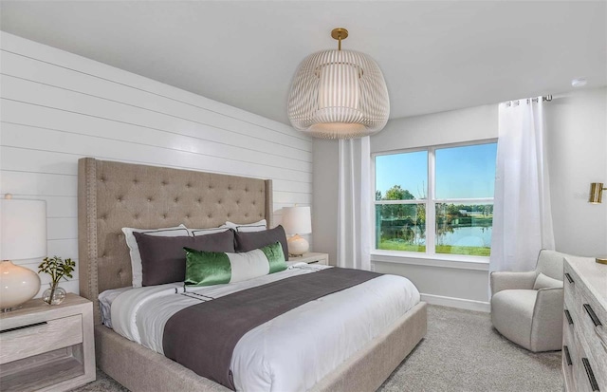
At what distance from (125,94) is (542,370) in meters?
3.95

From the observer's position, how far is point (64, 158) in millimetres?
2471

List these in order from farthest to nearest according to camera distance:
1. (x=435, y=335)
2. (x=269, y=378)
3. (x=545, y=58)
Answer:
(x=435, y=335), (x=545, y=58), (x=269, y=378)

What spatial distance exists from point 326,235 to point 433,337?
212cm

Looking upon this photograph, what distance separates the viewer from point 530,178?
3.46 metres

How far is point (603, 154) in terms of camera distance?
3.22 meters

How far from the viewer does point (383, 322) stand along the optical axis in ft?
7.38

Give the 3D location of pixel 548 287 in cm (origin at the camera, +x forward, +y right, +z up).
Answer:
(294, 218, -81)

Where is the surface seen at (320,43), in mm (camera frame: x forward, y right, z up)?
(2393, 120, 1106)

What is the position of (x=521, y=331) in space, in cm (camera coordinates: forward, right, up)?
(277, 183, -114)

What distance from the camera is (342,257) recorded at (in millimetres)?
4555

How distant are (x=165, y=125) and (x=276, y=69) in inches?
46.6

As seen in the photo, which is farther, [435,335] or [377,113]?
[435,335]

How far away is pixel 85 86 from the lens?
8.47 ft

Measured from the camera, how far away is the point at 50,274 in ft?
7.62

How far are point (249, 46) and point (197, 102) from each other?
122cm

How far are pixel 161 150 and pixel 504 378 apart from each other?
3331 millimetres

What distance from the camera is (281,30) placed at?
7.29 feet

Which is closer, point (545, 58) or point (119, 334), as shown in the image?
point (119, 334)

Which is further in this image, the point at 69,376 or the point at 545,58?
the point at 545,58

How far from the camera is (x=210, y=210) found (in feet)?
11.0

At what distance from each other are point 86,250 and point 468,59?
3.28 m

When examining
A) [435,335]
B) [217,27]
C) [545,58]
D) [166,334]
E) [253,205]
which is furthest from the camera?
[253,205]
